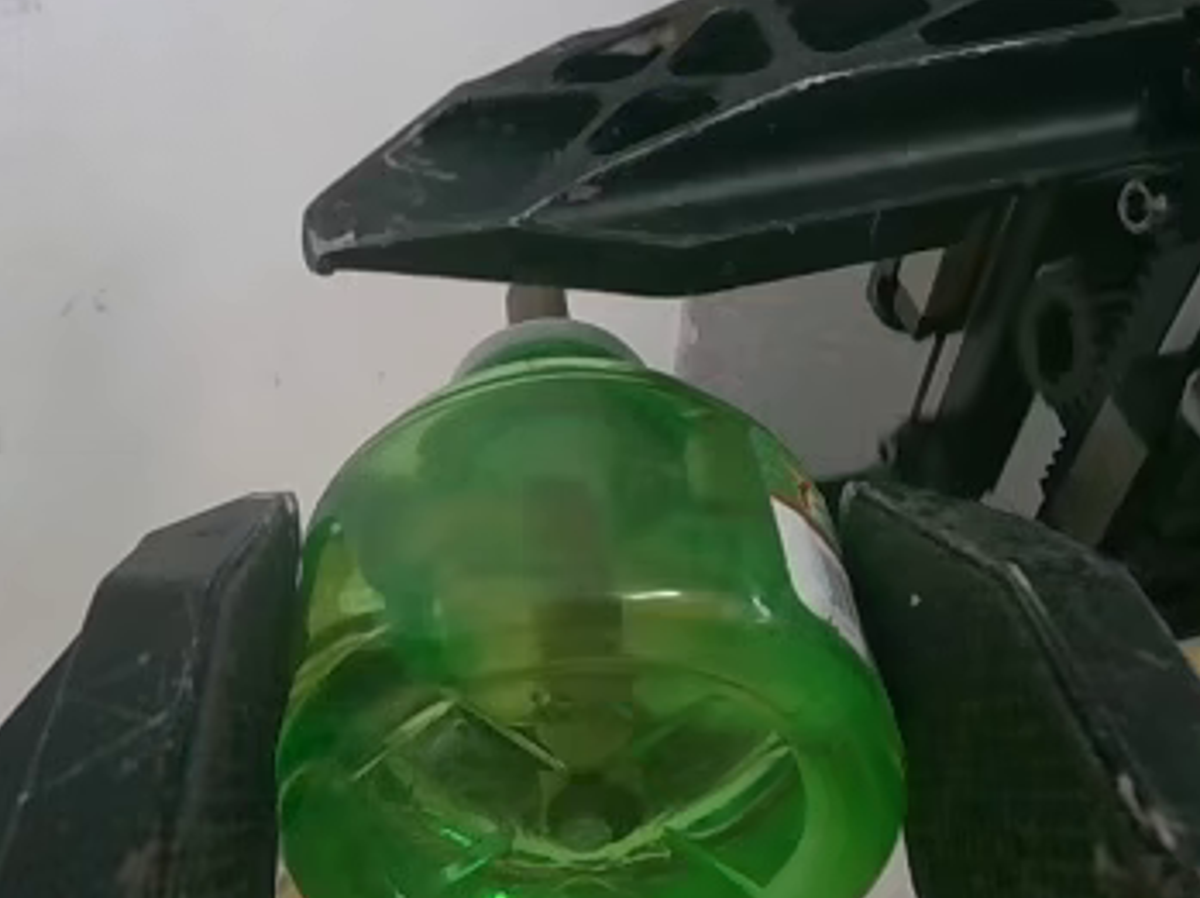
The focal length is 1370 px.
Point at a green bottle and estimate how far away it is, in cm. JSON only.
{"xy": [586, 686], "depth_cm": 8.5}
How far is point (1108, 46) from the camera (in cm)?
9.9
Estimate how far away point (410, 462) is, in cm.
10.0
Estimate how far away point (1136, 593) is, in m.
0.076
